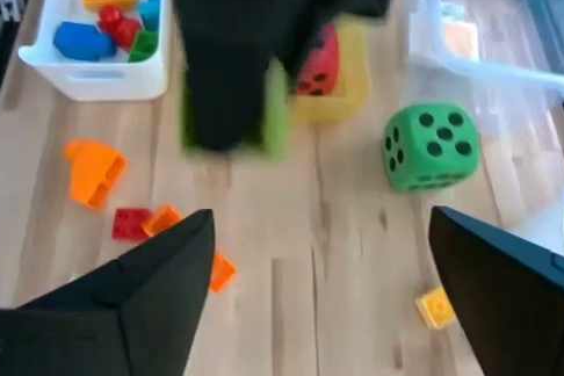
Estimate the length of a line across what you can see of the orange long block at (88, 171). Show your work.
Actual size ≈ 6.3 cm
Edge pixels: (74, 200), (102, 144)
Size in the image = sqrt((102 - 74)^2 + (200 - 144)^2) = 63 px
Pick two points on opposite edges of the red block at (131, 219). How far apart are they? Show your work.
Actual size ≈ 3.4 cm
Edge pixels: (130, 241), (132, 208)
Size in the image = sqrt((132 - 130)^2 + (241 - 208)^2) = 33 px
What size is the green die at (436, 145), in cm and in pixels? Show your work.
Actual size ≈ 9.9 cm
Edge pixels: (383, 151), (478, 141)
Size in the image = sqrt((478 - 383)^2 + (151 - 141)^2) = 96 px
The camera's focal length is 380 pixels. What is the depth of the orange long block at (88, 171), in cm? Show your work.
Depth = focal length * actual size / size in the image = 380 * 6.3 / 63 = 38.0 cm
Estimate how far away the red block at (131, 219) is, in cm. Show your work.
Depth = focal length * actual size / size in the image = 380 * 3.4 / 33 = 39.2 cm
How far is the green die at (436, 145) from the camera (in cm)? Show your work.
Depth = focal length * actual size / size in the image = 380 * 9.9 / 96 = 39.2 cm
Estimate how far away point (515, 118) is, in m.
0.447
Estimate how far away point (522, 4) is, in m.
0.582
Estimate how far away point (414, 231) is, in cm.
43.0
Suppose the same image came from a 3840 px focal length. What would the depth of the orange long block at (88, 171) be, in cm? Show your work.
Depth = focal length * actual size / size in the image = 3840 * 6.3 / 63 = 384.0 cm
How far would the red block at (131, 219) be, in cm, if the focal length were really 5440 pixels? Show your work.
Depth = focal length * actual size / size in the image = 5440 * 3.4 / 33 = 560.5 cm
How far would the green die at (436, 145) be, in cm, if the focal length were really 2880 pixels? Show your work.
Depth = focal length * actual size / size in the image = 2880 * 9.9 / 96 = 297.0 cm
